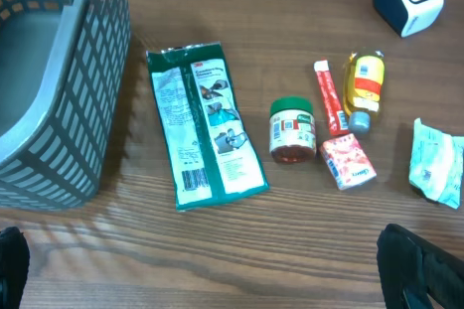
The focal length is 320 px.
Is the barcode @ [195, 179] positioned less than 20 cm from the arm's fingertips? no
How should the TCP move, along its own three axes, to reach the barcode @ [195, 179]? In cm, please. left by 2.3, down by 20.0, forward by 32.3
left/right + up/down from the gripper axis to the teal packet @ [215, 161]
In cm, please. right by 0.7, down by 18.4
